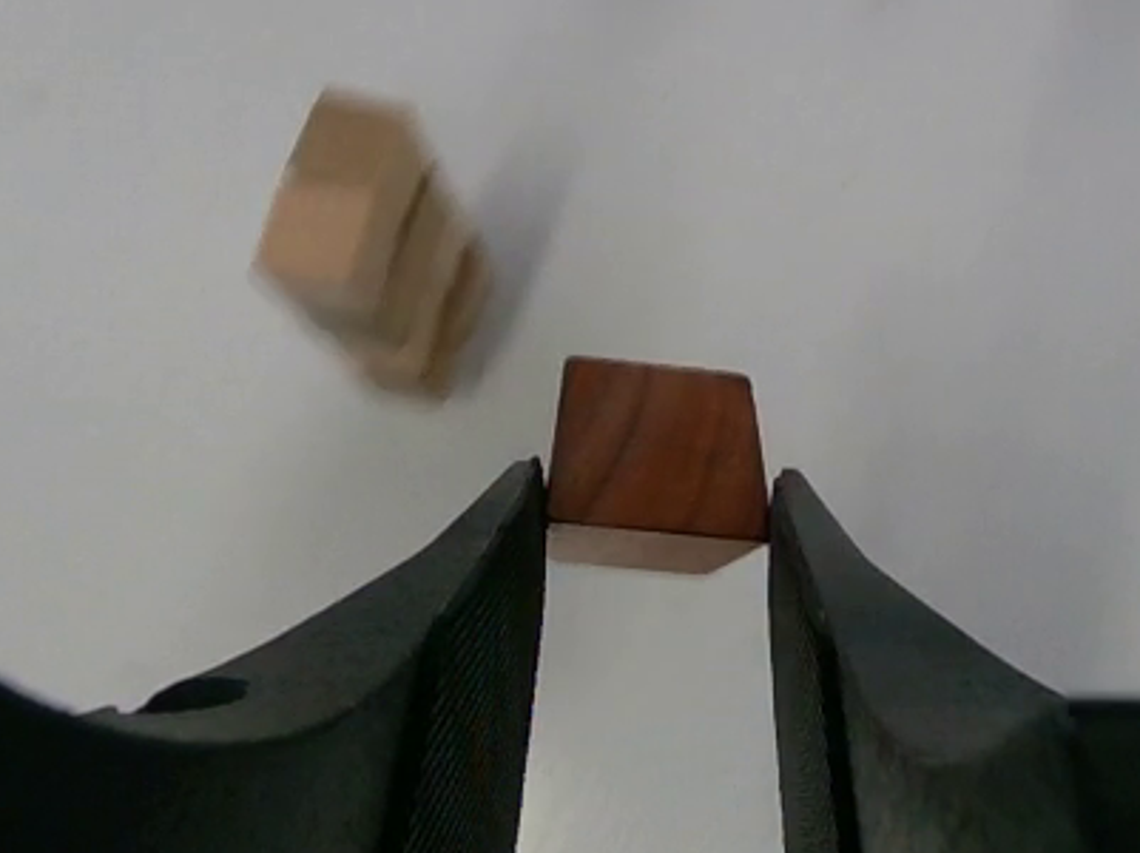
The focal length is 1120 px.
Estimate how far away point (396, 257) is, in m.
0.35
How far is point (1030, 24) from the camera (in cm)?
50.8
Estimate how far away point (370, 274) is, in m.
0.34
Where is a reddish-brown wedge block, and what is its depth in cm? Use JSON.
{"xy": [658, 444], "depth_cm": 15.6}
